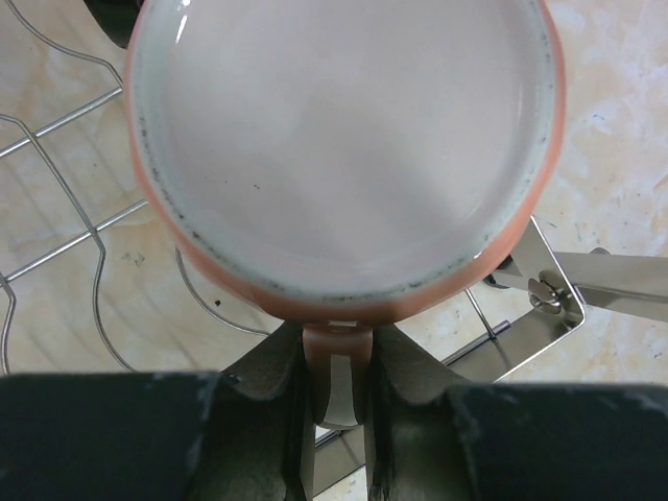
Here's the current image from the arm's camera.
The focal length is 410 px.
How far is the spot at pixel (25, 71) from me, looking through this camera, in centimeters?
Looks like 19.2 cm.
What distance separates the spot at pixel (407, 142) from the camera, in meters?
About 0.071 m.
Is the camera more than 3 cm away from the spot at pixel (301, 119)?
Yes
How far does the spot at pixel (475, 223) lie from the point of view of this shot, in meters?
Roughly 0.068 m.
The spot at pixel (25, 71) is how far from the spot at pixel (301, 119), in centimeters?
roughly 19.7 cm
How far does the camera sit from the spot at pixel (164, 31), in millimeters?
The depth is 71 mm.
